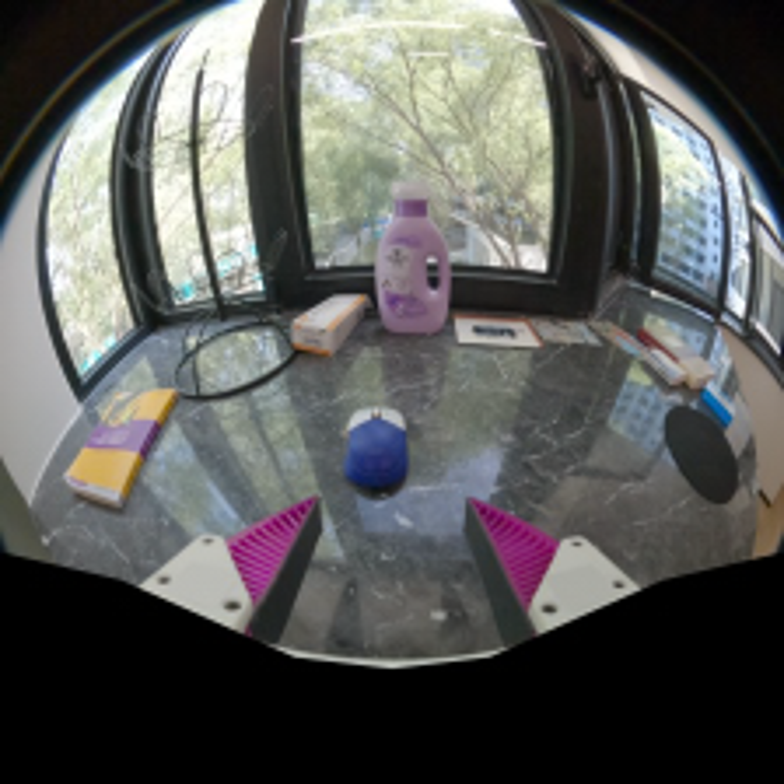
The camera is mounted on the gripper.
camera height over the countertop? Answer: Roughly 25.2 cm
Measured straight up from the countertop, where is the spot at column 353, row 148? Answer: Roughly 36.1 cm
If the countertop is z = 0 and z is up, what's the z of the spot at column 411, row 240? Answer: Roughly 17.1 cm
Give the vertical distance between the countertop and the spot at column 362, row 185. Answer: Roughly 27.3 cm
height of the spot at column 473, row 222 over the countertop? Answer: Roughly 19.0 cm
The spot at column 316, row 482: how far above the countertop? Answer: Roughly 0.0 cm
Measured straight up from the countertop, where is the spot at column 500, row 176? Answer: Roughly 30.1 cm
